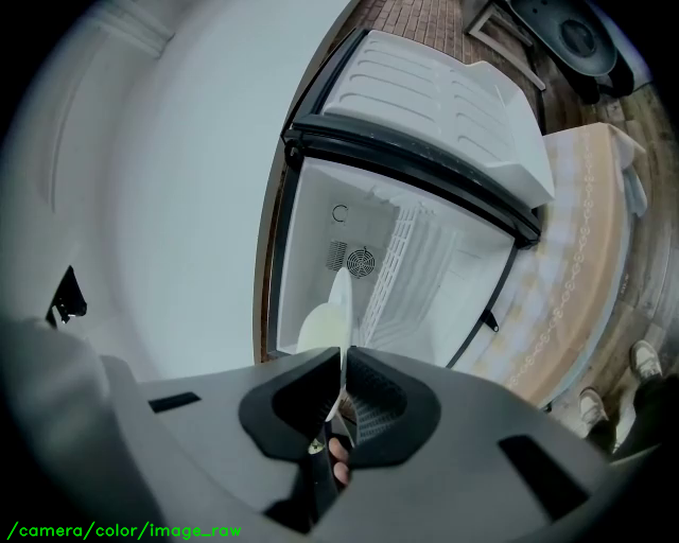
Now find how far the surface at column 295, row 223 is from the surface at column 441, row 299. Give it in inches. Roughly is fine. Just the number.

17

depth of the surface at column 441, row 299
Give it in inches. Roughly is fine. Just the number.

16

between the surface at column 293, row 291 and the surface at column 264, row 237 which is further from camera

surface at column 264, row 237

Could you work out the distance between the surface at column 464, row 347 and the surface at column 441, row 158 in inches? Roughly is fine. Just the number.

16

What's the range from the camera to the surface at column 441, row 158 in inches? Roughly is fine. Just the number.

6

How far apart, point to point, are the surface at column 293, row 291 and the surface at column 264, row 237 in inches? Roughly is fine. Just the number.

14

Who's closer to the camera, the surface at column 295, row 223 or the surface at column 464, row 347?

surface at column 295, row 223

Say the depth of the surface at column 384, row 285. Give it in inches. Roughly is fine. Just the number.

14

